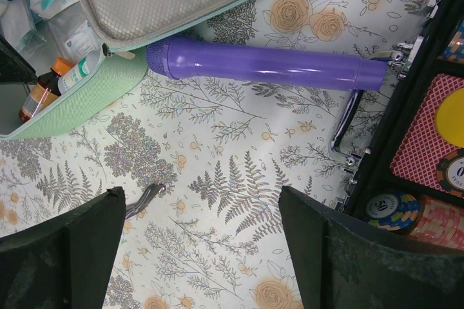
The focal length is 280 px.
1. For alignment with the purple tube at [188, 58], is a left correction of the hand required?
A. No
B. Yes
B
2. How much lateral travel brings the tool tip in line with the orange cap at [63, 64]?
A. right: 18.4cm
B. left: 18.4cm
B
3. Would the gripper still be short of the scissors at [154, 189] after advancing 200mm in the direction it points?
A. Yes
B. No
B
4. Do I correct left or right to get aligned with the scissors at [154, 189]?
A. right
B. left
B
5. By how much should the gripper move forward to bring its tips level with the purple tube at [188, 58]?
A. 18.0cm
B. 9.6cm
A
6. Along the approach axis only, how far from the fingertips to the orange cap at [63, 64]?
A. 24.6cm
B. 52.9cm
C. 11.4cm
A
